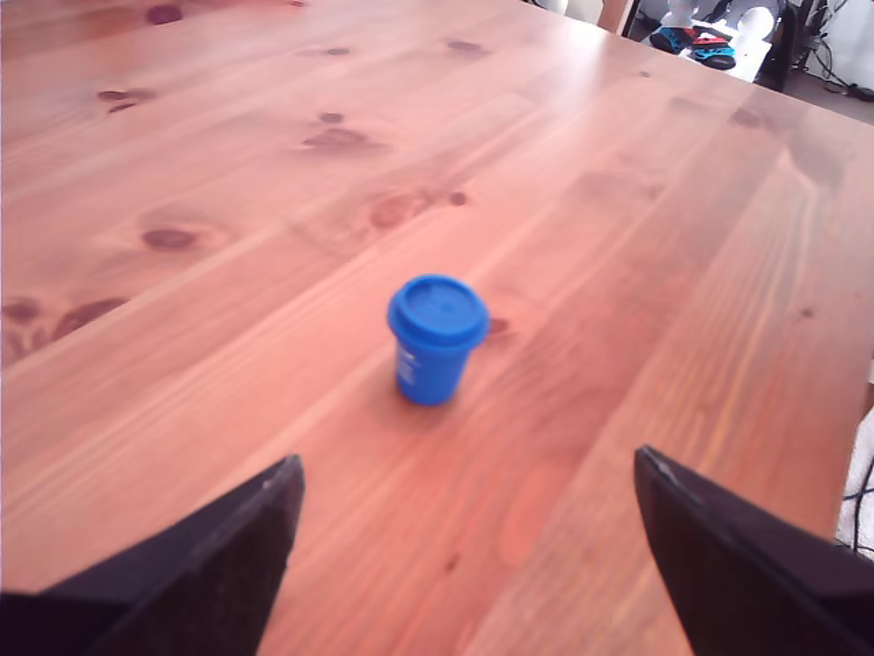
<question>Next, the distance between the small dark blue plastic capsule at pixel (434, 340) and the reddish-brown wooden table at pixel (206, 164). Tell me briefly.</question>
<answer>It's about 20.2 centimeters.</answer>
<question>As seen in the photo, which lies farther from the camera: the reddish-brown wooden table or the small dark blue plastic capsule? Tell me briefly.</question>
<answer>The reddish-brown wooden table is the farther one.</answer>
<question>What is the length of the small dark blue plastic capsule at its widest or tallest, whichever is longer? Use a full sentence.</question>
<answer>I make the small dark blue plastic capsule about 4.9 centimeters.</answer>
<question>How much is the width of the small dark blue plastic capsule? Tell me briefly.</question>
<answer>That'd be about 3.1 centimeters.</answer>
